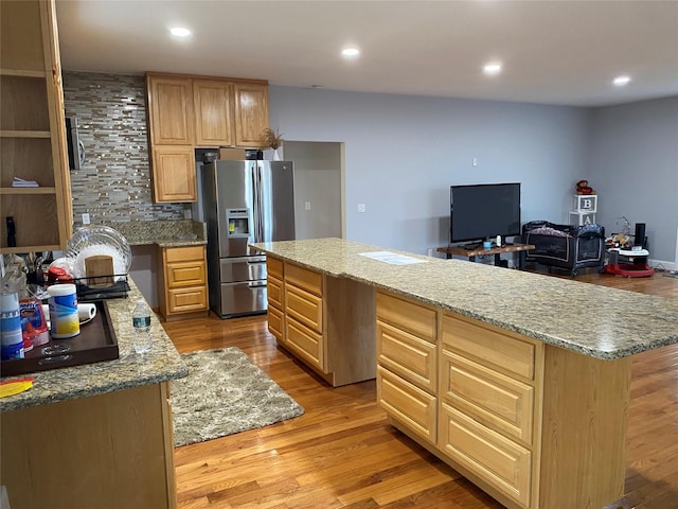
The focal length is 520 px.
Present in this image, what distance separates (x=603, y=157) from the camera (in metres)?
8.29

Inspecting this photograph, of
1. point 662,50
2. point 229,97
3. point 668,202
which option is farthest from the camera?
point 668,202

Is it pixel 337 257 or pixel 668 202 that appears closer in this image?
pixel 337 257

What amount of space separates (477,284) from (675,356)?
2.50 m

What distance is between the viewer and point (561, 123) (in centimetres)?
811

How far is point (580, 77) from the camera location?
18.7ft

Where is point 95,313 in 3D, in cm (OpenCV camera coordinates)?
(-101, 24, 216)

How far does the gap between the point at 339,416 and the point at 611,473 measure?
1.45 m

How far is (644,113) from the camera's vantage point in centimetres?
768

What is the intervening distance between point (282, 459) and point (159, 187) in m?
3.46

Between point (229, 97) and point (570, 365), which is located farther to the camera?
point (229, 97)

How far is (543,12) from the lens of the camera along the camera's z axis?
11.1 feet

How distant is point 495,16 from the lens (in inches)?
136

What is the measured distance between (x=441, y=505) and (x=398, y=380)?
0.61 metres

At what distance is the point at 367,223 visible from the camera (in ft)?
21.9

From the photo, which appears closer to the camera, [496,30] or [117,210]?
[496,30]

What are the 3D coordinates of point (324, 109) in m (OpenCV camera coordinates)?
(-0.17, -1.71, 6.18)

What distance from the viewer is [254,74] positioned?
17.1 feet

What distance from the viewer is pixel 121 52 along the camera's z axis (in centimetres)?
423

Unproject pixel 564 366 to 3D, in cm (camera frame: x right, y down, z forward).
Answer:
(80, 40, 185)

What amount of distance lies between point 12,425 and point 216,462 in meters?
1.26

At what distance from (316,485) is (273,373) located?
4.66ft

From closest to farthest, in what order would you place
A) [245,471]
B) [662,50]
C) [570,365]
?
1. [570,365]
2. [245,471]
3. [662,50]
